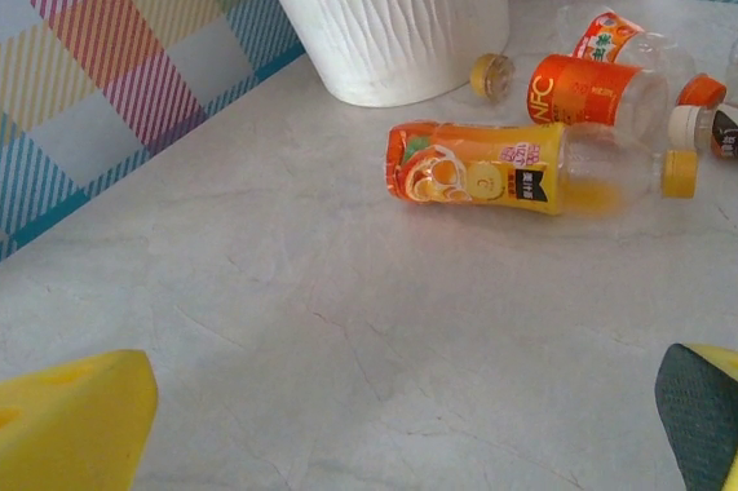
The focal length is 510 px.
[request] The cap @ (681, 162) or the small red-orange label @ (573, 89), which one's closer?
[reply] The cap.
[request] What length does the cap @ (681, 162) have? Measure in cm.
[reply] 2.8 centimetres, roughly.
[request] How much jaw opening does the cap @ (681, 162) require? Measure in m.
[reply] Something like 0.018 metres.
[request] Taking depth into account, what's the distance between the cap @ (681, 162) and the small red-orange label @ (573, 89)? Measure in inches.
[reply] Roughly 3.8 inches in a straight line.
